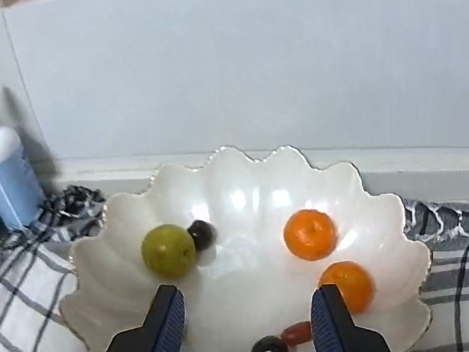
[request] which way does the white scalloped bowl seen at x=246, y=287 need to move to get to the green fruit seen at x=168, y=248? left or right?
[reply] left
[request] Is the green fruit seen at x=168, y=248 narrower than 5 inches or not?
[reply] yes
